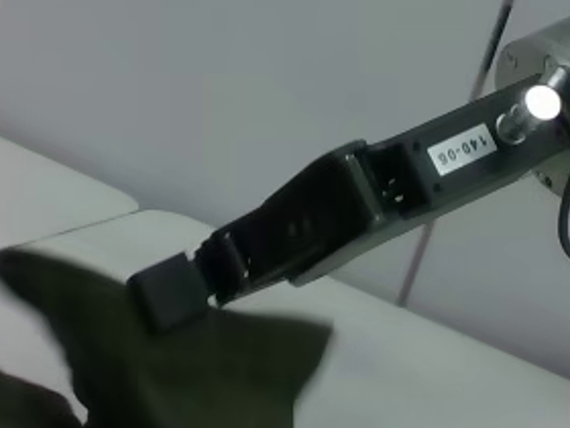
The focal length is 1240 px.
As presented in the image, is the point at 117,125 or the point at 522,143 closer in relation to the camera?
the point at 522,143

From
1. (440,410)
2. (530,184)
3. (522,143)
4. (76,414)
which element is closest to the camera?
(522,143)

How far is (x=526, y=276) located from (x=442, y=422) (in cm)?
17.0

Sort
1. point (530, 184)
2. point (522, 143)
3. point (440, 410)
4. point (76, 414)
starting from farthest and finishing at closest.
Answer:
point (530, 184), point (440, 410), point (76, 414), point (522, 143)

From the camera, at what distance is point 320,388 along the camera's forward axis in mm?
631

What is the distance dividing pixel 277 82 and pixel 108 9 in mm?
133

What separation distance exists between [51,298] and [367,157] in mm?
253

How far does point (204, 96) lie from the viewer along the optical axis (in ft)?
2.730

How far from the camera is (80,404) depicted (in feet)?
1.710

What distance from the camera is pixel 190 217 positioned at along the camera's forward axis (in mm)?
848

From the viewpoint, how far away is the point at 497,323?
0.788 m

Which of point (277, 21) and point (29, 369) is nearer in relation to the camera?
point (29, 369)

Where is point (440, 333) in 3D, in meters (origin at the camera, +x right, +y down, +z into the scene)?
(0.097, 0.074, 0.774)

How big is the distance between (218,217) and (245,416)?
30.9cm

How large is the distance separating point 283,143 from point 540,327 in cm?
20.1

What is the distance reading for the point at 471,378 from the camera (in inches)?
28.12

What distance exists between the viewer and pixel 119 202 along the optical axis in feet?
2.694

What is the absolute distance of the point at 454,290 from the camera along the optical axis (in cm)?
79.4

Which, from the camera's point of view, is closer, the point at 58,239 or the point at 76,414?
the point at 76,414

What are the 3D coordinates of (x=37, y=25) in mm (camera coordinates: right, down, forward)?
(-174, -133, 867)

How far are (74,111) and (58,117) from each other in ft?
0.046

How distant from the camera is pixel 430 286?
80.0 cm

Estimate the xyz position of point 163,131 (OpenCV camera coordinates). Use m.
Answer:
(-0.083, -0.057, 0.847)
